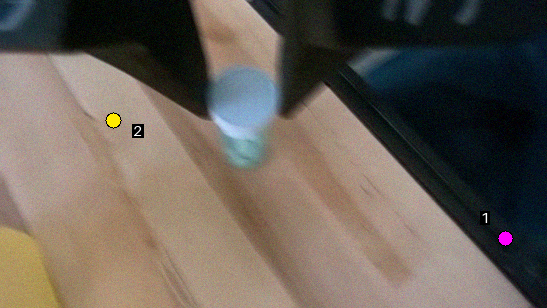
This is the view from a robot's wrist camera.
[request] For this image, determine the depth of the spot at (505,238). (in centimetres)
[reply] Approximately 14.4 cm.
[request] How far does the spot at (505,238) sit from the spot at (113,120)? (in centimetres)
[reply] approx 22.0 cm
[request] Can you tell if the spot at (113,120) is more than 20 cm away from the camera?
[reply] nope
